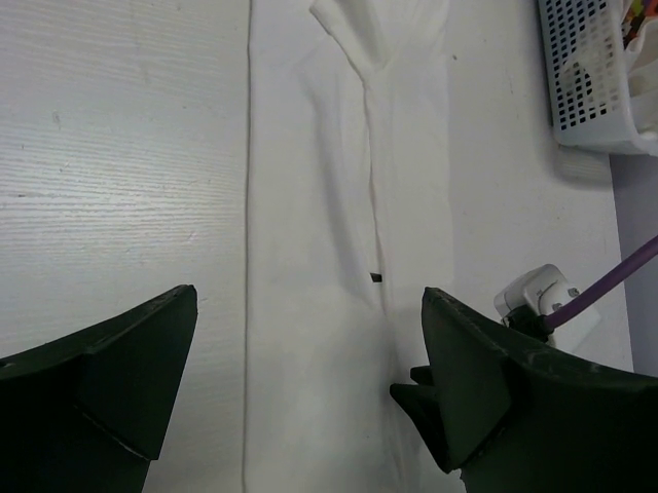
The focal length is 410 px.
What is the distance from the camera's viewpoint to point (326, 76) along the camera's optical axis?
0.352 metres

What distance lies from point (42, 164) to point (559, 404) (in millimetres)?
273

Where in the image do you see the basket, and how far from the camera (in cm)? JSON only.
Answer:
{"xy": [585, 72], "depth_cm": 50.4}

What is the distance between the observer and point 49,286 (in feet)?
0.756

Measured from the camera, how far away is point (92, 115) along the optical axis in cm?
24.9

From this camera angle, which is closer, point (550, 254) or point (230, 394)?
point (230, 394)

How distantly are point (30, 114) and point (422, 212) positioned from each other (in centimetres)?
32.2

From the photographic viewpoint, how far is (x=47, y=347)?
9.0cm

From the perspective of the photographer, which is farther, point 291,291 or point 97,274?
point 291,291

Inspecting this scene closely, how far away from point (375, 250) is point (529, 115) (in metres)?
0.337

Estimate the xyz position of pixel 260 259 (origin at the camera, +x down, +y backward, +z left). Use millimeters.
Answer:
(7, -303, 45)

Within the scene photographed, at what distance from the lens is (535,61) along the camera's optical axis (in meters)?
0.555

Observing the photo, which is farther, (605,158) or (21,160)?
(605,158)

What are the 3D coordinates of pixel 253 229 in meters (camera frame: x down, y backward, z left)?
(-0.016, -0.302, 0.051)

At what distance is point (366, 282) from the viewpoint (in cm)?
35.8

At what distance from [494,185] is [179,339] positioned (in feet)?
1.435

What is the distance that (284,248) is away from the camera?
1.033 ft

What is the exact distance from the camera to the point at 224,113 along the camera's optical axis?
0.298 m
